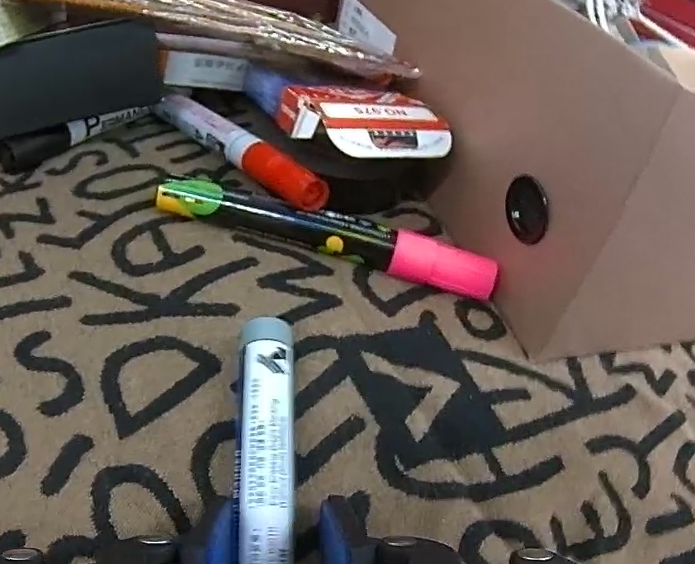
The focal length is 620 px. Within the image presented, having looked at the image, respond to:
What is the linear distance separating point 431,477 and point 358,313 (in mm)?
70

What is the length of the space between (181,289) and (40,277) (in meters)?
0.054

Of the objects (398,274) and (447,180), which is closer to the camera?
(398,274)

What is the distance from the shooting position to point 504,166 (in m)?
0.238

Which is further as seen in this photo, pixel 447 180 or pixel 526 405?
pixel 447 180

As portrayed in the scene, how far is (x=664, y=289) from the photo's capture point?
0.222 m

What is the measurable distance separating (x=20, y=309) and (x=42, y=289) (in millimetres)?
13

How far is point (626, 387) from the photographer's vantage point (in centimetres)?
22.8

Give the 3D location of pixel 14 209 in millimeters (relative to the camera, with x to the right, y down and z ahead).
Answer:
(-140, -35, 235)

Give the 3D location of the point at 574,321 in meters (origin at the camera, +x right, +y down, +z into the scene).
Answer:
(0.084, 0.012, 0.218)

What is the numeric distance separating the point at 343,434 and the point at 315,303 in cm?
5.6

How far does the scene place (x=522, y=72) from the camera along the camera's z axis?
21.9cm

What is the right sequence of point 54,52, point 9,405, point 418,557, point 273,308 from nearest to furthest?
point 418,557 < point 9,405 < point 273,308 < point 54,52

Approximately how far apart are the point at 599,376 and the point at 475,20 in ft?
0.506

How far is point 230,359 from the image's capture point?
19.7 centimetres

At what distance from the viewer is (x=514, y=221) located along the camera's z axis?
0.233 metres

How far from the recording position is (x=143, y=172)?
26.9 centimetres

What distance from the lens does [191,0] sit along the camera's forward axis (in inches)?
9.15

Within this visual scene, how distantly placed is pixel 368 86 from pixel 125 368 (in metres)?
0.183

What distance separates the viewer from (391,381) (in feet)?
0.671

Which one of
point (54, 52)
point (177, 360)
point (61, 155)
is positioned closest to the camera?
point (177, 360)

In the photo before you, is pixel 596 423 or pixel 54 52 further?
pixel 54 52

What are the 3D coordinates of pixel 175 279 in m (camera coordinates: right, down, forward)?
(-0.062, -0.001, 0.219)
